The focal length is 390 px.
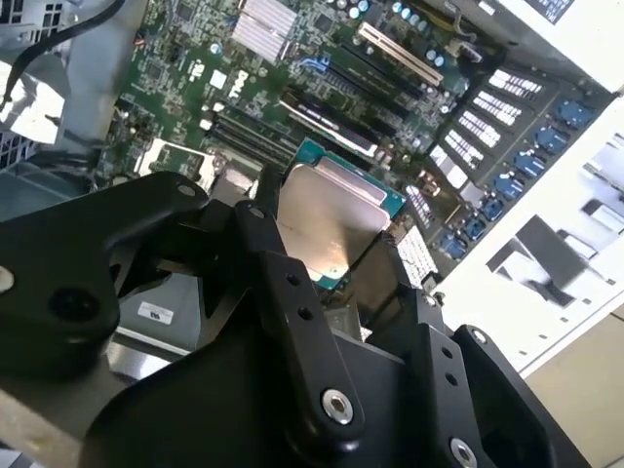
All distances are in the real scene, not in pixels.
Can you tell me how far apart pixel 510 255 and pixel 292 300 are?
1.402ft

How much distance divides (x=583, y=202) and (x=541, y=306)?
169 millimetres

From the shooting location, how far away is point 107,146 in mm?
390

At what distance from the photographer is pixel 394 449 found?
0.068m

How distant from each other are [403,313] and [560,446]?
48 mm

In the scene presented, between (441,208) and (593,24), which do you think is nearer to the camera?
(593,24)

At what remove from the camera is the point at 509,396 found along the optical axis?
0.095 meters

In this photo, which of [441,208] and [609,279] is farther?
[609,279]

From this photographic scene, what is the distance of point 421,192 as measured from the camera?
1.212 ft

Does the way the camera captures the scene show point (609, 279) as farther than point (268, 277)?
Yes

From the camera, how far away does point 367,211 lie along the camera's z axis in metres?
0.138

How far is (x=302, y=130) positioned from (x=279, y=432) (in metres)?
0.345

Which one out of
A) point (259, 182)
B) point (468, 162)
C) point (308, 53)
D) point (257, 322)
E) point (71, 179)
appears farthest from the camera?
point (71, 179)

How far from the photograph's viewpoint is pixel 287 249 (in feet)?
0.489

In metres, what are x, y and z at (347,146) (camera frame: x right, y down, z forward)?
(0.030, -0.071, 0.318)

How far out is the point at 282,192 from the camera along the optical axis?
137 millimetres

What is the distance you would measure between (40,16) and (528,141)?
1.285 feet

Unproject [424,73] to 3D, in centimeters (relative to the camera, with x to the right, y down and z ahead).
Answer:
(10.1, -14.2, 34.2)

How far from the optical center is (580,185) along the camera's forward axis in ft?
1.425

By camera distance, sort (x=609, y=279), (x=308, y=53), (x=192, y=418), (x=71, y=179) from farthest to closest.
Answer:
(x=609, y=279) > (x=71, y=179) > (x=308, y=53) > (x=192, y=418)

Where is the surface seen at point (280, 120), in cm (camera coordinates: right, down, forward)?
(-3.0, -11.0, 37.6)

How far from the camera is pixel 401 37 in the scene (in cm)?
33.5

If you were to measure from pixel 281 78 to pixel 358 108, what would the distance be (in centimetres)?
7.8
